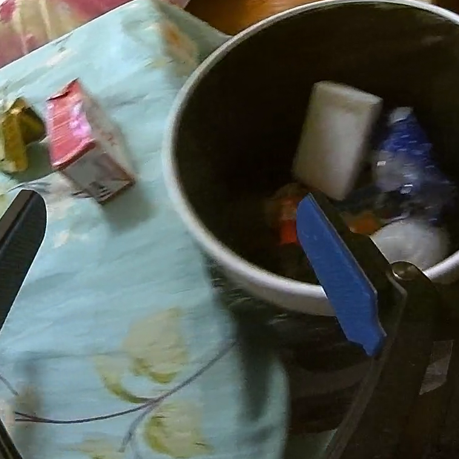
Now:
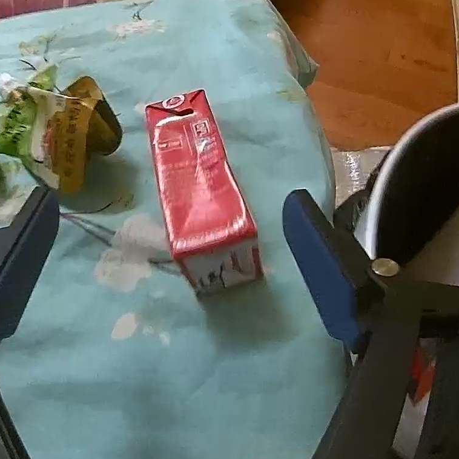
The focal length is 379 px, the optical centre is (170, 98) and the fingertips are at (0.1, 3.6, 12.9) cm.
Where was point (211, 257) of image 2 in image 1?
[78, 166]
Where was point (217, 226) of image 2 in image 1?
[76, 145]
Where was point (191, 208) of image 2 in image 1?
[65, 143]
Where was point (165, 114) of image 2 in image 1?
[57, 100]
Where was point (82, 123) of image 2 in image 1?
[15, 122]
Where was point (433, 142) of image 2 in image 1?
[249, 57]
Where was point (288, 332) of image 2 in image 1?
[152, 212]
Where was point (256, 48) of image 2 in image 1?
[136, 41]
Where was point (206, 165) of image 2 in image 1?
[75, 118]
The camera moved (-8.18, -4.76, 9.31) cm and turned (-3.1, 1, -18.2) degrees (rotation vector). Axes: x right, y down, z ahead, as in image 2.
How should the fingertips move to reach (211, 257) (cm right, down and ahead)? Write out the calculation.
Same point in image 1: (78, 166)
Lens distortion: large, but it mostly cancels out here
Corrected for the turn = (78, 166) rotated by (3.1, -1, 18.2) degrees = (58, 113)
Shift in x = 58 - 211 = -153 px
Pixels from centre = 58 - 170 = -112 px
Depth = (focal length * move right - pixels from centre * move ahead) / shift = (379 * (-8.18) - (-112) * 9.31) / (-153) = (-3100.22 - (-1042.72)) / (-153) = -2057.5 / (-153) = 13.4 cm
Right of the camera: about 1.6 cm
Down from the camera: about 6.1 cm
From the fingertips = (right, down, depth) - fingertips = (1.6, 6.1, 13.4) - (0.1, 3.6, 12.9) = (1.5, 2.5, 0.5) cm
Between the fingers? no
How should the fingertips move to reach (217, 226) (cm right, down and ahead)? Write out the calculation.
Same point in image 1: (76, 145)
Lens distortion: small
Corrected for the turn = (76, 145) rotated by (3.1, -1, 18.2) degrees = (63, 92)
Shift in x = 63 - 217 = -154 px
Pixels from centre = 63 - 170 = -107 px
Depth = (focal length * move right - pixels from centre * move ahead) / shift = (379 * (-8.18) - (-107) * 9.31) / (-154) = (-3100.22 - (-996.17)) / (-154) = -2104.05 / (-154) = 13.7 cm
Right of the camera: about 1.8 cm
Down from the camera: about 4.8 cm
From the fingertips = (right, down, depth) - fingertips = (1.8, 4.8, 13.7) - (0.1, 3.6, 12.9) = (1.7, 1.2, 0.8) cm
Between the fingers? maybe
